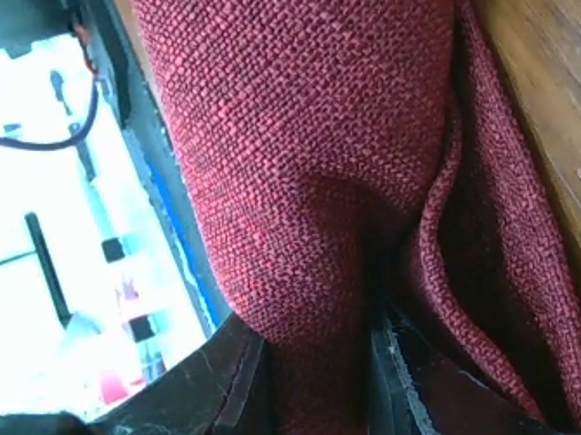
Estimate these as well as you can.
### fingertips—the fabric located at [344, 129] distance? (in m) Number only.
0.06

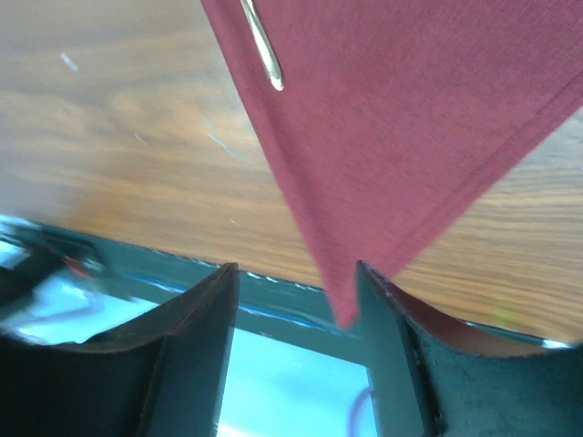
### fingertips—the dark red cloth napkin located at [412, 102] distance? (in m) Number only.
0.15

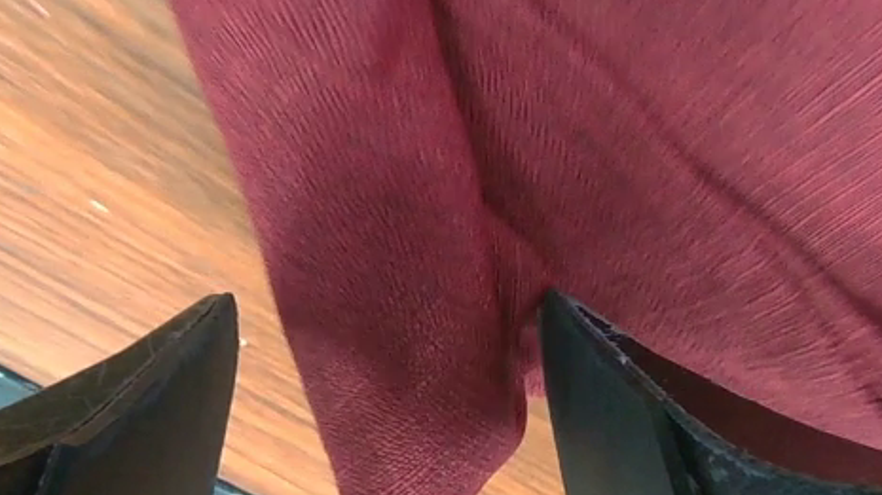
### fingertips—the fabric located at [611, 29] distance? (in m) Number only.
0.07

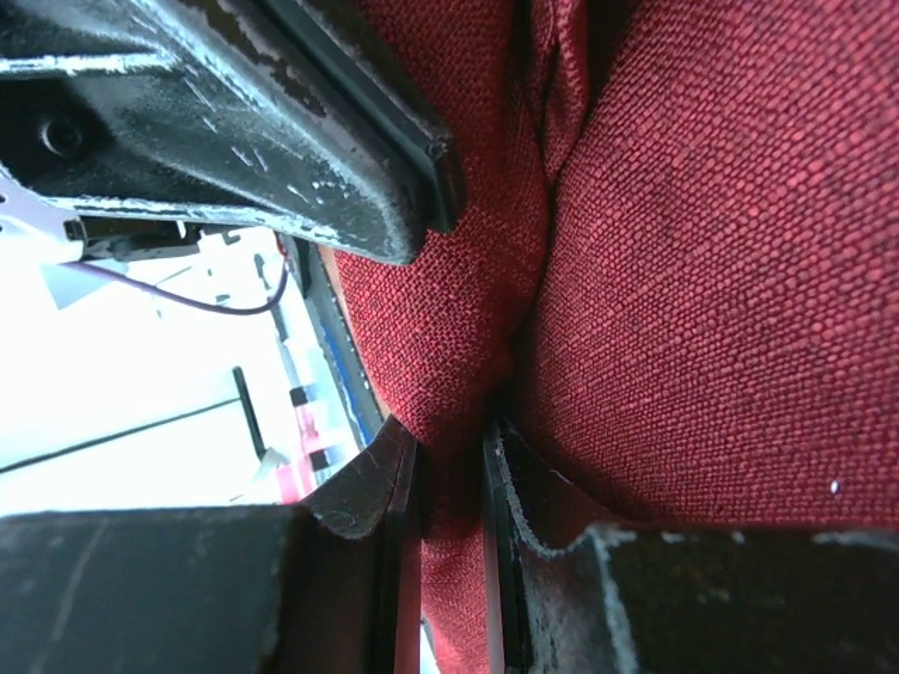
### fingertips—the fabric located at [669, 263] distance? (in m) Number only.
0.09

